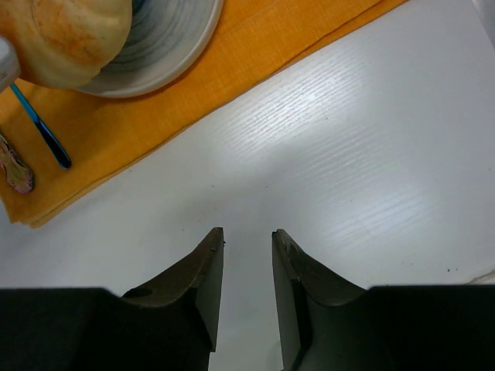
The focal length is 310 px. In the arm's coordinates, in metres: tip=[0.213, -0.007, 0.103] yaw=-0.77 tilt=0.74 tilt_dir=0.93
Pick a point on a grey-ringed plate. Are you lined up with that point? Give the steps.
Grey-ringed plate: pixel (167, 43)
Going straight down, the gripper lands at: (264, 196)
Error right in the picture ≈ -0.077 m
Error up in the picture ≈ 0.126 m
Picture right, in the arm's axes = (cos(yaw), sin(yaw)) = (cos(-0.77), sin(-0.77)) = (0.718, -0.696)
Picture up, in the arm's axes = (-sin(yaw), cos(yaw)) = (0.696, 0.718)
Move = error right × picture right + error up × picture up = -0.077 × (0.718, -0.696) + 0.126 × (0.696, 0.718) = (0.032, 0.144) m
Target = tip + move = (0.213, -0.007) + (0.032, 0.144) = (0.245, 0.137) m
Distance to move = √(0.032² + 0.144²) = 0.148 m
Lined up (within 0.02 m)? 0.148 ≥ 0.02, so no
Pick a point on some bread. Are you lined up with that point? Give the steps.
Bread: pixel (66, 35)
Going straight down, the gripper lands at: (264, 196)
Error right in the picture ≈ -0.110 m
Error up in the picture ≈ 0.108 m
Picture right, in the arm's axes = (cos(yaw), sin(yaw)) = (cos(-0.77), sin(-0.77)) = (0.718, -0.696)
Picture up, in the arm's axes = (-sin(yaw), cos(yaw)) = (0.696, 0.718)
Move = error right × picture right + error up × picture up = -0.110 × (0.718, -0.696) + 0.108 × (0.696, 0.718) = (-0.004, 0.154) m
Target = tip + move = (0.213, -0.007) + (-0.004, 0.154) = (0.209, 0.147) m
Distance to move = √((-0.004)² + 0.154²) = 0.154 m
Lined up (within 0.02 m)? 0.154 ≥ 0.02, so no
